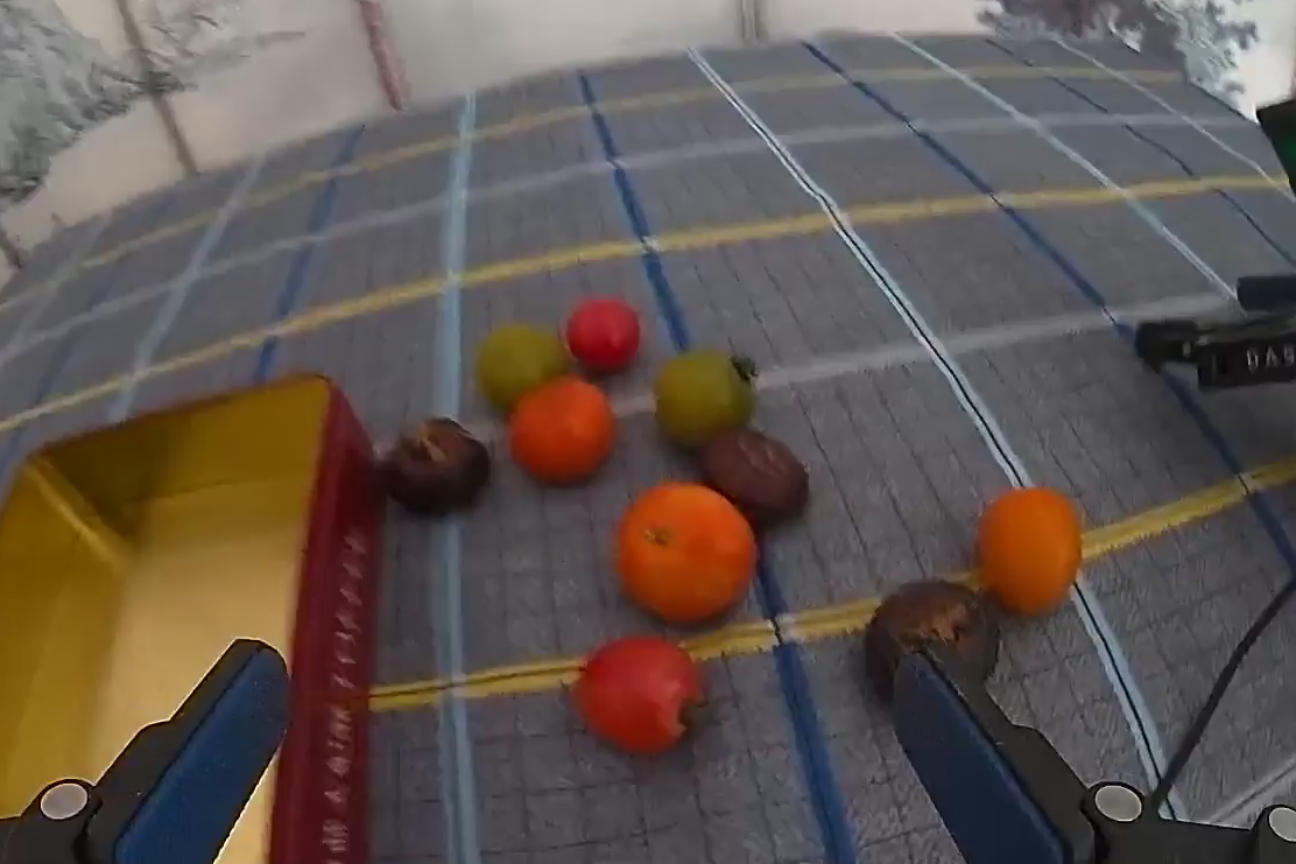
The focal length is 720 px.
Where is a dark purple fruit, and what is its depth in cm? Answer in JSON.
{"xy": [439, 464], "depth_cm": 25.0}
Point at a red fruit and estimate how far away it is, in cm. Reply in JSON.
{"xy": [640, 686], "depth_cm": 17.6}
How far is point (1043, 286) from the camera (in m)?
0.294
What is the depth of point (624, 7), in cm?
82.7
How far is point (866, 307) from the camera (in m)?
0.301
